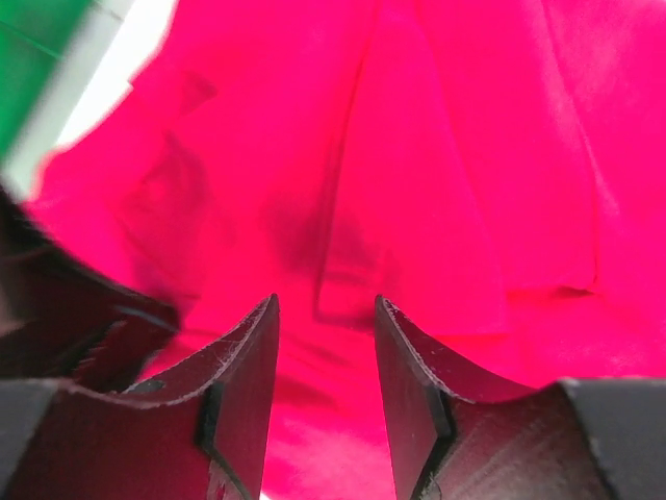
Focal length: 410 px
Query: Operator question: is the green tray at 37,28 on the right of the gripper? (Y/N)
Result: N
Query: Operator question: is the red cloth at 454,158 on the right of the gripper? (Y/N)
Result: Y
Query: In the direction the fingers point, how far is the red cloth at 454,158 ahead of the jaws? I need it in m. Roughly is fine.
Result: The along-axis distance from the fingertips to the red cloth at 454,158 works out to 0.05 metres.
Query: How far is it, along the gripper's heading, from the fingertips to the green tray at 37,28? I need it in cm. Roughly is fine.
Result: Measured along the approach axis, the fingertips are short of the green tray at 37,28 by 12 centimetres.
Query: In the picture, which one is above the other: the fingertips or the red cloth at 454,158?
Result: The red cloth at 454,158 appears above the fingertips in the picture.
